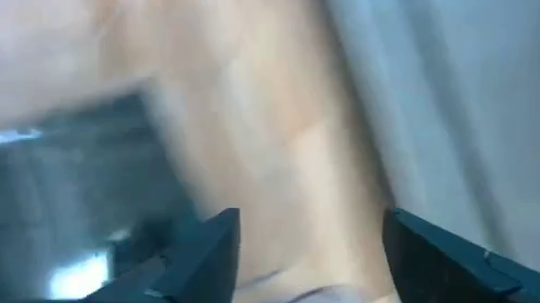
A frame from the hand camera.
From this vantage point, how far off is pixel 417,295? Close to 82 millimeters.
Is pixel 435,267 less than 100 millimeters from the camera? Yep.
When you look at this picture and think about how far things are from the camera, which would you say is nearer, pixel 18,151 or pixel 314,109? That would be pixel 18,151.
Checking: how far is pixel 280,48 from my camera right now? Maybe 334 millimeters.
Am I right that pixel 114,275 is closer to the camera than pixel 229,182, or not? Yep.
